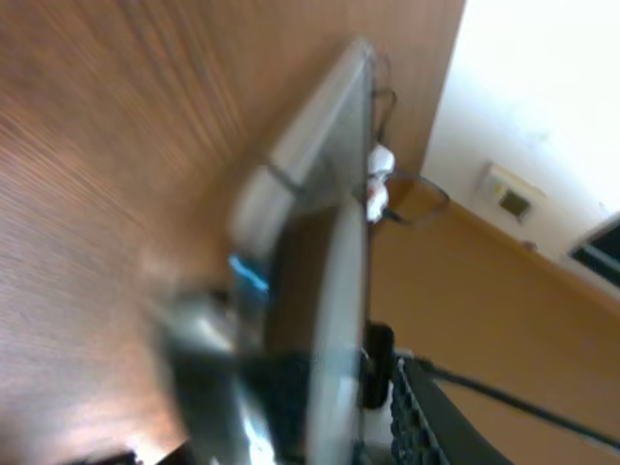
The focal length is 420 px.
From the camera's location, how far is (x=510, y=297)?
91.3 centimetres

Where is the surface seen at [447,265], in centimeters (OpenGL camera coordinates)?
(33.1, -7.9, -97.9)

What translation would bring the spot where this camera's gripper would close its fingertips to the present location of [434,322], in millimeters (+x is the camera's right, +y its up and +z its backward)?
(269, -165, -812)

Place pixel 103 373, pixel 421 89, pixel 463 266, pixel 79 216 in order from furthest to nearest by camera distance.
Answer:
pixel 463 266 → pixel 421 89 → pixel 103 373 → pixel 79 216

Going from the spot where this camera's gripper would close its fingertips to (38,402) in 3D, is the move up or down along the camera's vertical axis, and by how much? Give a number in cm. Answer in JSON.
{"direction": "down", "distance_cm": 9.6}

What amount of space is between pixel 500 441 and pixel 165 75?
875 mm

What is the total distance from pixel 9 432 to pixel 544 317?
3.045 feet

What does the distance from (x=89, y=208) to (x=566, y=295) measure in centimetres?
97.5

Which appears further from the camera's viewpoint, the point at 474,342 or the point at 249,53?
the point at 474,342

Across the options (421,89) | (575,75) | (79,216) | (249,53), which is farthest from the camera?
(421,89)

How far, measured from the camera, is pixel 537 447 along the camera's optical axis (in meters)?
0.782

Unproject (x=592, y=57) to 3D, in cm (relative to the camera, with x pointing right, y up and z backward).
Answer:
(35.1, 21.8, -48.6)

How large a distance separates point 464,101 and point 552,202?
26.5cm

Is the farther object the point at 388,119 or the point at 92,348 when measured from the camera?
the point at 388,119

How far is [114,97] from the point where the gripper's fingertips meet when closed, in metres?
0.201

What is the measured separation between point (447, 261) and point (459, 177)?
0.204 metres

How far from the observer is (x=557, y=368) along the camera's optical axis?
0.835 metres

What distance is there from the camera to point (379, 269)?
0.993 meters

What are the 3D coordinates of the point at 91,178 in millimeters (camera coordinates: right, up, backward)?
(-123, 30, -249)

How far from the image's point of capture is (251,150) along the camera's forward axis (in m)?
0.360

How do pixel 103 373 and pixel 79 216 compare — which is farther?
pixel 103 373

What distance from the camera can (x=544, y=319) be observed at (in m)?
0.884

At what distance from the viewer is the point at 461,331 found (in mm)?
892

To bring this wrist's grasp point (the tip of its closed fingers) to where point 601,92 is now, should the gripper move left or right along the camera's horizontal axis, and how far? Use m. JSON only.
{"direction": "right", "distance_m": 0.375}

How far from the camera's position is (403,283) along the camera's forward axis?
0.955 meters

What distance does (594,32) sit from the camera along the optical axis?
46.1 centimetres

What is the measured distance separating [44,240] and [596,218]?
81.6 centimetres
